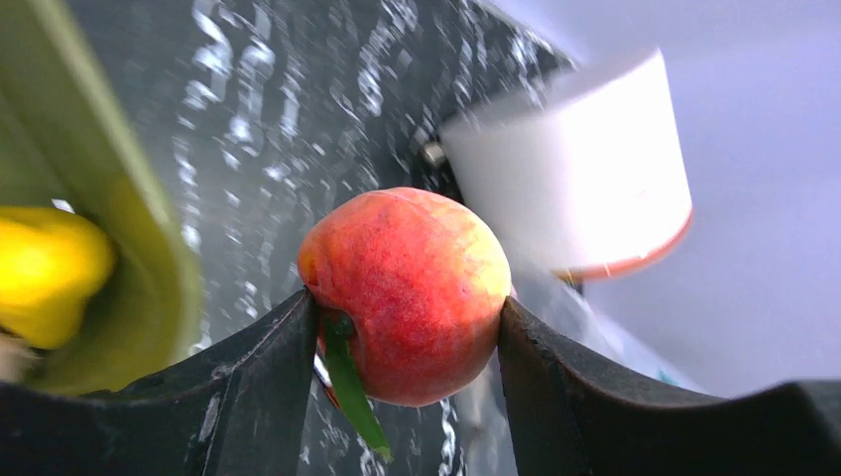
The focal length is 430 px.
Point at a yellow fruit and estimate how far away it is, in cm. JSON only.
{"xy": [57, 252], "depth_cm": 22.7}
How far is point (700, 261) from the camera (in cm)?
73.8
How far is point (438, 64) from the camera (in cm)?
55.2
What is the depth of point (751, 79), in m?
0.705
